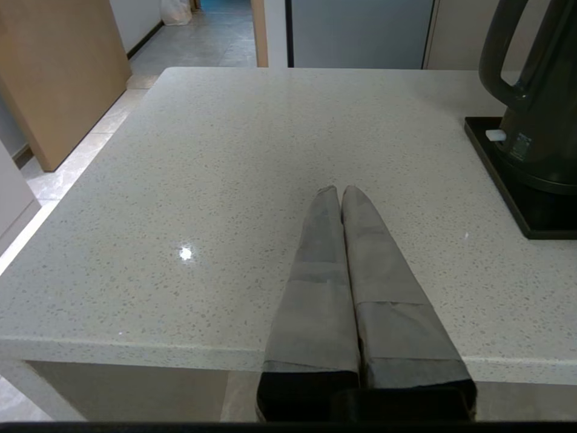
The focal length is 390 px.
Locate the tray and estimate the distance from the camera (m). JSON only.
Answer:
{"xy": [496, 173], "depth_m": 0.479}

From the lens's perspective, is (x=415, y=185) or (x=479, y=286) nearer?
(x=479, y=286)

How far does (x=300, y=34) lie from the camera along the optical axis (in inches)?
62.15

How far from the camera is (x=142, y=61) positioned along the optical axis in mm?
2672

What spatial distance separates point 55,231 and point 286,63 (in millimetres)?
1482

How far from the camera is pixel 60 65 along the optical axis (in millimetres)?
1827

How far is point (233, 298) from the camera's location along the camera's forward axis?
14.71 inches

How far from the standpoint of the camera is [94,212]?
47.0cm

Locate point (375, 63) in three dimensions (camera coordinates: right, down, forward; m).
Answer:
(0.365, -0.644, 1.639)

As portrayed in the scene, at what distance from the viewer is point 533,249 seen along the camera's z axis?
0.404 meters

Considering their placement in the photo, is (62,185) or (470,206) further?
(62,185)

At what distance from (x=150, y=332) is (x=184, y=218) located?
148 mm

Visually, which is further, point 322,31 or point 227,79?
point 322,31

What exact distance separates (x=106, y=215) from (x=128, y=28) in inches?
104.89

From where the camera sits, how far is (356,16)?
60.00 inches

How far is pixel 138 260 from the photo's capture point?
41.4 cm

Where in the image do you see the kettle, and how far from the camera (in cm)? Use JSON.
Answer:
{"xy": [575, 89], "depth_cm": 39.5}

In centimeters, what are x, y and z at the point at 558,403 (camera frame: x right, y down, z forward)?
(70.8, 48.9, 98.6)

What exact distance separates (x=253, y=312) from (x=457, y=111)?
0.470 m
